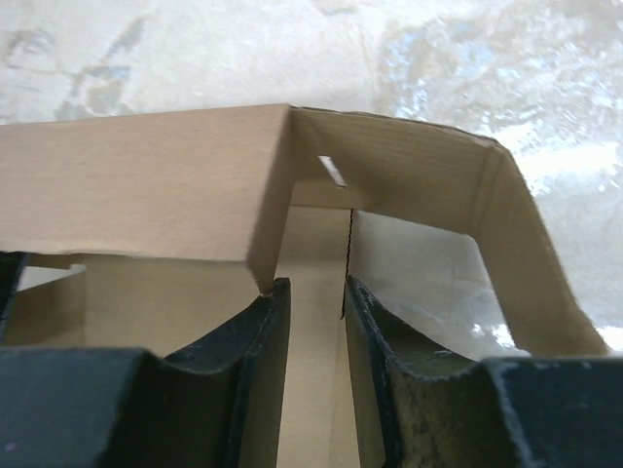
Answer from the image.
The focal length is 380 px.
Let me know the depth of the spot at pixel column 150, row 415. Reply in plain English.
Roughly 1.4 inches from the viewpoint.

Which is farther out, the spot at pixel column 178, row 325 or the spot at pixel column 464, row 30? Reply in plain English.
The spot at pixel column 178, row 325 is farther.

camera to the spot at pixel column 303, row 430 distance pls
Reply in plain English.
It's 7.9 inches away.

Work out how far the spot at pixel column 548, row 54 is from the camera's viewpoint. Reply in plain English.
6.3 inches, roughly.

Estimate how far from the lens the spot at pixel column 176, row 187 is. Reply in plain English.
Estimated at 4.8 inches.

